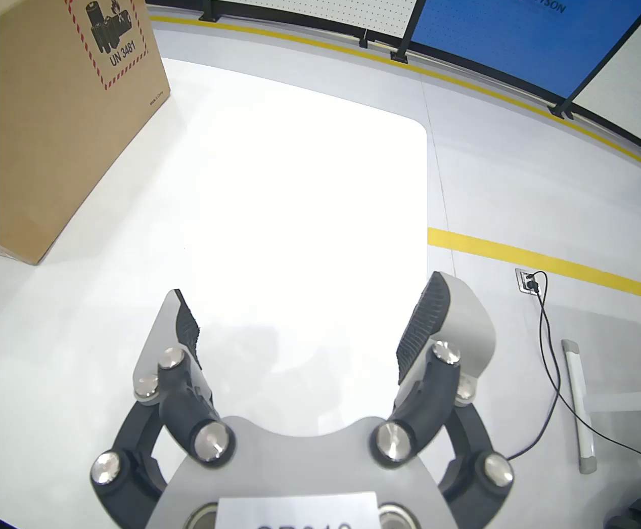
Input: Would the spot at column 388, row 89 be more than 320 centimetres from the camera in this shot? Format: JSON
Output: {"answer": false}
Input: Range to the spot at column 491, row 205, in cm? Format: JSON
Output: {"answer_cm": 126.4}
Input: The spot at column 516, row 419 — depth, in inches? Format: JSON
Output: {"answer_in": 30.3}
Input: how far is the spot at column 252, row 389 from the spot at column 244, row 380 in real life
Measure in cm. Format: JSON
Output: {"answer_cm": 1.0}
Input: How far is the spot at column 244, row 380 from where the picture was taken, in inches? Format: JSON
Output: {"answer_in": 8.0}
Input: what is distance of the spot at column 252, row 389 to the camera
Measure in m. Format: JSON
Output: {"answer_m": 0.202}
